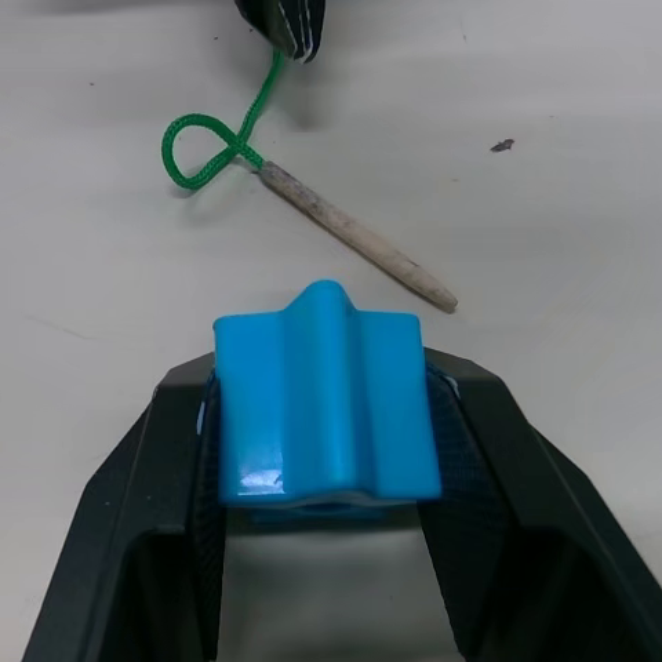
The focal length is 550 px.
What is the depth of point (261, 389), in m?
0.079
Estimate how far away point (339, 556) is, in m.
0.085
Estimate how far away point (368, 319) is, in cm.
8.3
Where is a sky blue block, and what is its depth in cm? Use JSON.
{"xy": [322, 375], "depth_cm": 7.2}
